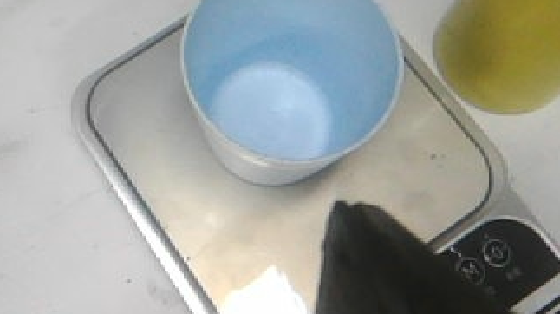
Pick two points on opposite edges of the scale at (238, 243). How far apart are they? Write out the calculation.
Actual span ≈ 14.3 cm
Edge pixels: (185, 299), (468, 118)
Apparent span = √((468 − 185)² + (299 − 118)²) = 336 px
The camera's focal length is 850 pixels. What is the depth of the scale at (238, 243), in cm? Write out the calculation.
Distance from the camera = focal length × actual span / apparent span = 850 × 14.3 / 336 = 36.2 cm
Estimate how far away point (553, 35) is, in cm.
32.1
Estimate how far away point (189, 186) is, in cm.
35.9
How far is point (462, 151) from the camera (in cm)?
36.0
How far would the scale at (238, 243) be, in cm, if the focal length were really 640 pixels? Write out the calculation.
Distance from the camera = focal length × actual span / apparent span = 640 × 14.3 / 336 = 27.2 cm
